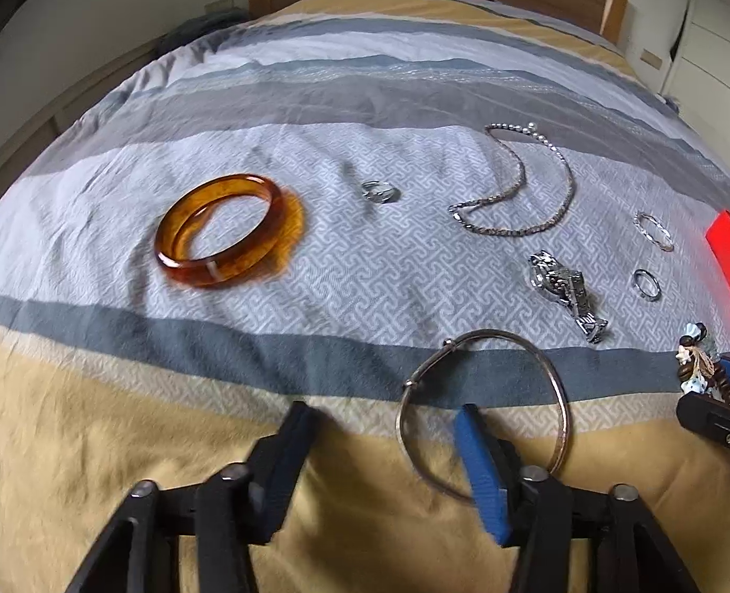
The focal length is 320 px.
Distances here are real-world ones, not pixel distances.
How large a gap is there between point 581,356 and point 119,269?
230mm

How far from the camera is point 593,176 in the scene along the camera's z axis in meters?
0.191

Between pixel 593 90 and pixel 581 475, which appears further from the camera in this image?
pixel 593 90

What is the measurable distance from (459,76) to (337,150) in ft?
0.791

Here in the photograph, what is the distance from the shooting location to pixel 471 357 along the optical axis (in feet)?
0.386

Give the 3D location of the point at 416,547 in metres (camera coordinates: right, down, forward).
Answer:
(0.015, 0.077, 0.077)

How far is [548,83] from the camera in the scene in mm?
340

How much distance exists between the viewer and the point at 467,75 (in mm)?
320

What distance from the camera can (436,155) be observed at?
0.633 feet

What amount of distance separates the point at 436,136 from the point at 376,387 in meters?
0.184

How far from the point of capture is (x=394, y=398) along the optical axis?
10.9 cm

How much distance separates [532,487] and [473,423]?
3.3 cm

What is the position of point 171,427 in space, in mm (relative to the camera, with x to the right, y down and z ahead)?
(-72, 46, 97)

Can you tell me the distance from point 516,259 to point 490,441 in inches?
3.60

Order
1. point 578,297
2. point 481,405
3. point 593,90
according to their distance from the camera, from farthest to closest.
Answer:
point 593,90 → point 578,297 → point 481,405

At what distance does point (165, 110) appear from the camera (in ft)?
0.954

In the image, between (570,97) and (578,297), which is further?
(570,97)

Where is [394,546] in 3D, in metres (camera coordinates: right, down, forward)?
(0.008, 0.076, 0.078)

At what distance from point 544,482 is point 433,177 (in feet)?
0.535

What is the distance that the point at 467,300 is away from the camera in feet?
0.426

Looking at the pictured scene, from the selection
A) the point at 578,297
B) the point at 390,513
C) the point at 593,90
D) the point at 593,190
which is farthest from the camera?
the point at 593,90

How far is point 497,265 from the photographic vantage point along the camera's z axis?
5.52 inches
